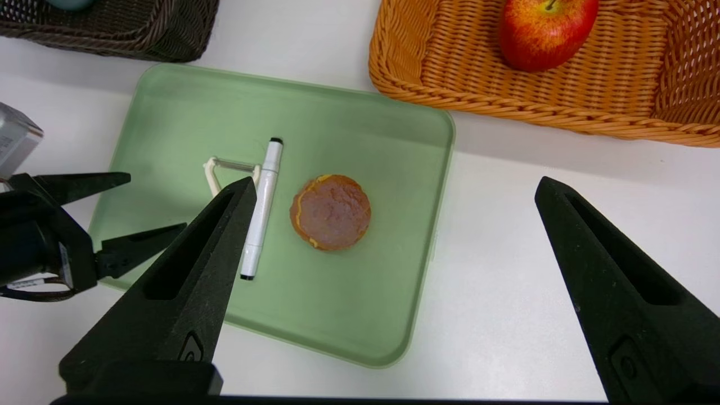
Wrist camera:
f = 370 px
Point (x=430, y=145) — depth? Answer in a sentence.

The distance between the camera and point (x=430, y=145) comes out to 382 millimeters.

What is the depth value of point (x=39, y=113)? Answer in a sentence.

Relative to the camera, point (x=39, y=113) sits at a depth of 475 millimeters.

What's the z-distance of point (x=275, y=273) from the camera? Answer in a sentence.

The photo places point (x=275, y=273) at a depth of 384 millimeters.

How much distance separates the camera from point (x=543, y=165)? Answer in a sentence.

The camera sees point (x=543, y=165) at a depth of 363 millimeters.

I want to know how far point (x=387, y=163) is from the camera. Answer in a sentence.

The camera sees point (x=387, y=163) at a depth of 386 millimeters.

